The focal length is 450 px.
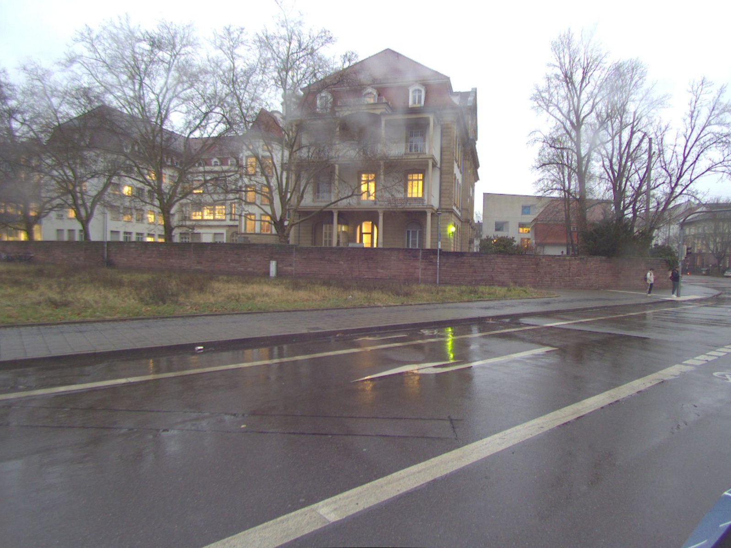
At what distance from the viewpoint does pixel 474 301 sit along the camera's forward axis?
17570mm

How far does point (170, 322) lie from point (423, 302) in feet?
28.8

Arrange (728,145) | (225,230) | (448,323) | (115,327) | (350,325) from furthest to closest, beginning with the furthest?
(225,230)
(728,145)
(448,323)
(350,325)
(115,327)

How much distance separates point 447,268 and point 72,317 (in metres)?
23.9

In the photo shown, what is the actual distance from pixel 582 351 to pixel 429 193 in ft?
107

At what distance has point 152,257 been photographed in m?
37.8

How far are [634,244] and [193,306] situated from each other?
30.2 meters

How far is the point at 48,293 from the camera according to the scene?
1116cm

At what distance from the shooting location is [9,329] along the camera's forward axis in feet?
28.4

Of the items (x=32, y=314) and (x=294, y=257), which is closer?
(x=32, y=314)

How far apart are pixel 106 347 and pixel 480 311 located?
10.6m

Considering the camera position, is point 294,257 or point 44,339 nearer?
point 44,339

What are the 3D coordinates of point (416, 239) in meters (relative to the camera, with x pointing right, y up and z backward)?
(5.02, 3.26, -43.85)

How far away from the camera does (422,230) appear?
43438 mm

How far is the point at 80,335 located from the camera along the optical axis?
8374 mm

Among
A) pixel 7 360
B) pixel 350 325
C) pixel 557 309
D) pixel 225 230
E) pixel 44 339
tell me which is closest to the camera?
pixel 7 360

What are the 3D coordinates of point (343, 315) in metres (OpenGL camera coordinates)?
(-0.59, -1.08, -12.37)

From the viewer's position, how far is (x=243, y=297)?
45.2 feet

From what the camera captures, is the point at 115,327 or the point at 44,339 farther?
the point at 115,327

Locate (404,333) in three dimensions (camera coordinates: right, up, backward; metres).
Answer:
(0.93, -1.34, -10.70)

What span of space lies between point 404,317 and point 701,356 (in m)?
6.79

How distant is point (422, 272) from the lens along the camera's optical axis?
3063cm

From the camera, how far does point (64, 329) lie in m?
8.86
